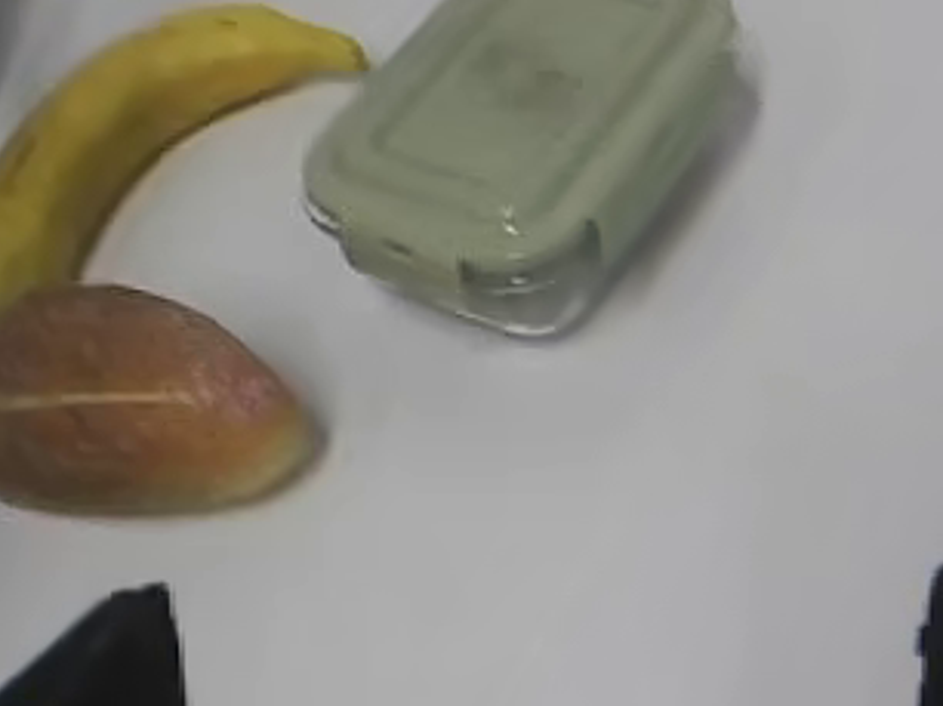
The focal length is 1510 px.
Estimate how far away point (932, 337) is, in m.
0.458
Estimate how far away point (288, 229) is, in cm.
53.5
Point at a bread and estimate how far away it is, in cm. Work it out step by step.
Position in the image: (127, 405)
Edge pixels: (126, 288), (126, 516)
Apparent size = 516 - 288 = 228 px
Physical size ≈ 6.7 cm
Distance from the camera = focal length * physical size / apparent size = 1510 * 6.7 / 228 = 44.4 cm
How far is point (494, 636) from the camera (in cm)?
41.8
